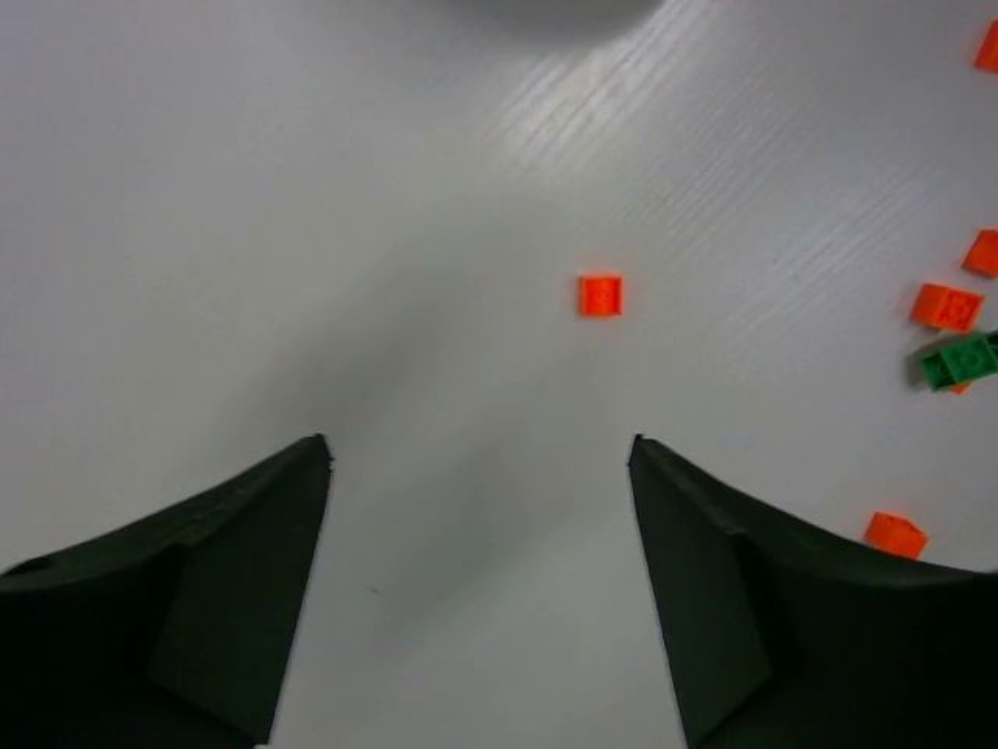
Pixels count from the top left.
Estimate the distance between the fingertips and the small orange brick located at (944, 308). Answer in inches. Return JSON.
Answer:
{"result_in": 8.2}
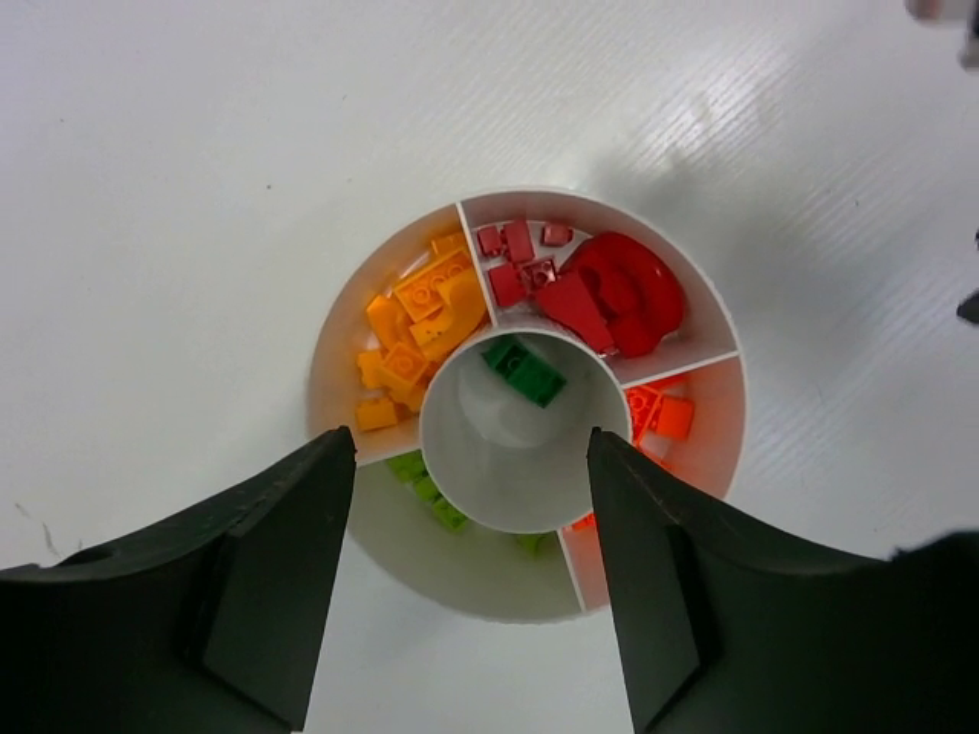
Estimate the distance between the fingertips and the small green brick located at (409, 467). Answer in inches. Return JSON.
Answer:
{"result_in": 4.9}
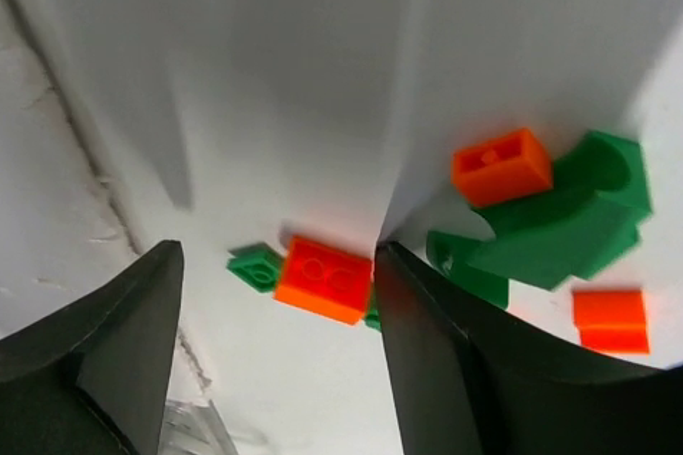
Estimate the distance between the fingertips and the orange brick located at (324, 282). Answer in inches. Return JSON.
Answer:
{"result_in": 0.6}
